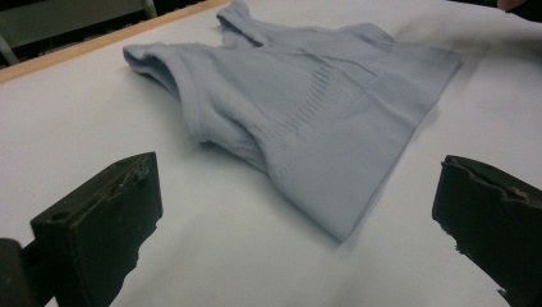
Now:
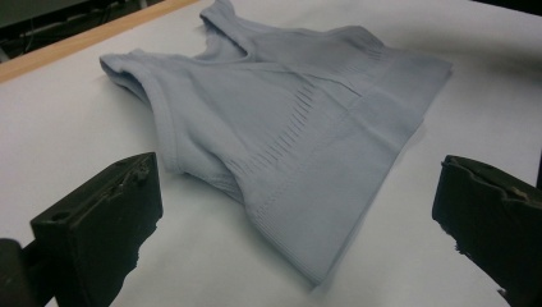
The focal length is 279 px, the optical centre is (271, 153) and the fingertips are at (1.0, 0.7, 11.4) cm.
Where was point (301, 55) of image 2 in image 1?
[314, 46]
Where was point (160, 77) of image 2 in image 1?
[183, 57]
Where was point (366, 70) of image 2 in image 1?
[379, 59]
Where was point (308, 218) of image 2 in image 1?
[330, 181]
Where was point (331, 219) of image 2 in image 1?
[353, 183]
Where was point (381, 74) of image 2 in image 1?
[394, 62]
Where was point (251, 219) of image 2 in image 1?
[273, 180]
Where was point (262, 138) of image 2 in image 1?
[282, 110]
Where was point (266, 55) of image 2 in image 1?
[281, 46]
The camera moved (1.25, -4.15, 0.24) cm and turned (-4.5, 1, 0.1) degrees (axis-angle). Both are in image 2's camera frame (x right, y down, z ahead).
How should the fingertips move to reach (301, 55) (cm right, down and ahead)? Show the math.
In image 1: (314, 46)
Lens distortion: small
Without the rotation = (314, 46) rotated by (4.5, -1, -0.1) degrees = (310, 20)
Parallax in y = 20 − 55 = -35 px
Pixels from centre = 20 − 153 = -133 px
Depth = (focal length × move down − pixels from centre × move ahead) ÷ parallax = (279 × (-4.15) − (-133) × 0.24) ÷ (-35) = (-1157.85 − (-31.92)) ÷ (-35) = -1125.93 ÷ (-35) = 32.2 cm
Right of the camera = (x − centre x) × depth ÷ focal length = (301 − 271) × 32.2 ÷ 279 = 3.5 cm
Down from the camera = (y − centre y) × depth ÷ focal length = (55 − 153) × 32.2 ÷ 279 = -11.3 cm
From the fingertips = (right, down, depth) − fingertips = (3.5, -11.3, 32.2) − (1.0, 0.7, 11.4) = (2.5, -12.0, 20.8) cm
Between the fingers? no
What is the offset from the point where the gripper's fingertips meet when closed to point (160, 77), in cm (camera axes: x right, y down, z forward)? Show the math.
In image 1: (183, 57)
Lens distortion: small
Without the rotation = (183, 57) rotated by (4.5, -1, -0.1) degrees = (175, 31)
Parallax in y = 31 − 77 = -46 px
Pixels from centre = 31 − 153 = -122 px
Depth = (focal length × move down − pixels from centre × move ahead) ÷ parallax = (279 × (-4.15) − (-122) × 0.24) ÷ (-46) = (-1157.85 − (-29.28)) ÷ (-46) = -1128.57 ÷ (-46) = 24.5 cm
Right of the camera = (x − centre x) × depth ÷ focal length = (160 − 271) × 24.5 ÷ 279 = -9.7 cm
Down from the camera = (y − centre y) × depth ÷ focal length = (77 − 153) × 24.5 ÷ 279 = -6.7 cm
From the fingertips = (right, down, depth) − fingertips = (-9.7, -6.7, 24.5) − (1.0, 0.7, 11.4) = (-10.7, -7.4, 13.1) cm
Between the fingers? no
